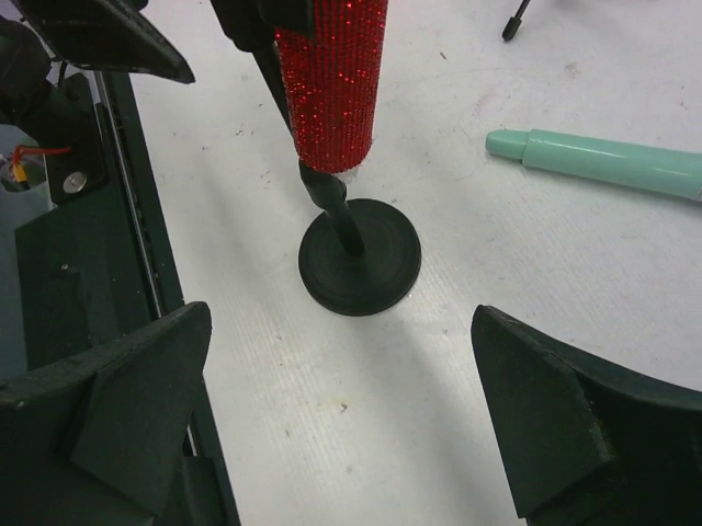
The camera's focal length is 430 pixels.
**Question:** hey which is further back, the point at (408,477) or the point at (78,170)
Return JSON.
**Answer:** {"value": "point at (78,170)"}

**Question:** hey which is further back, the point at (53,465) or the point at (30,208)
Return JSON.
**Answer:** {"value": "point at (30,208)"}

**Question:** hey which is further back, the point at (657,61) or the point at (604,297)
Return JSON.
**Answer:** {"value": "point at (657,61)"}

**Question:** Is distance camera to the point at (343,306) smaller than 30 inches? Return JSON.
**Answer:** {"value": true}

**Question:** Can you measure the point at (343,306) to the point at (78,170), in inches? Return JSON.
**Answer:** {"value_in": 14.5}

**Question:** Measure the point at (408,477) to the point at (30,208), straight line. I need it in inches. Return JSON.
**Answer:** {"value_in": 20.0}

**Question:** Not the pixel distance, the real one: how far is the point at (53,465) from the point at (604,297), in inches? Return JSON.
**Answer:** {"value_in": 14.3}

